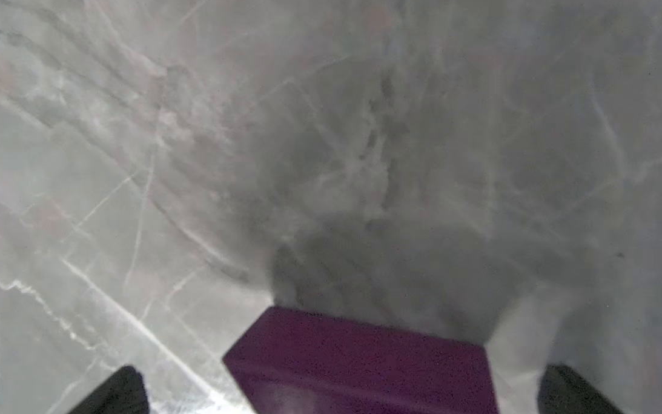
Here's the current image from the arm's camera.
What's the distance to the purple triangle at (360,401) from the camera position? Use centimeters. 8.9
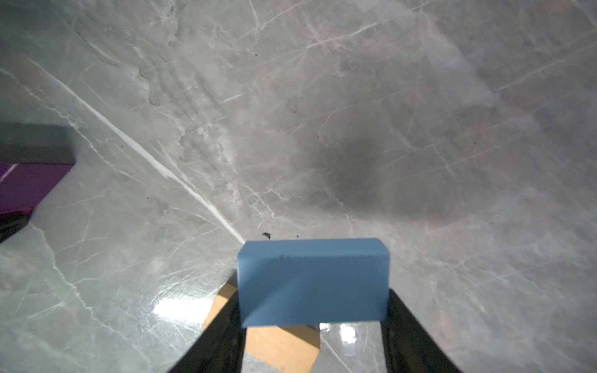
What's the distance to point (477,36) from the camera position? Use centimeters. 13.9
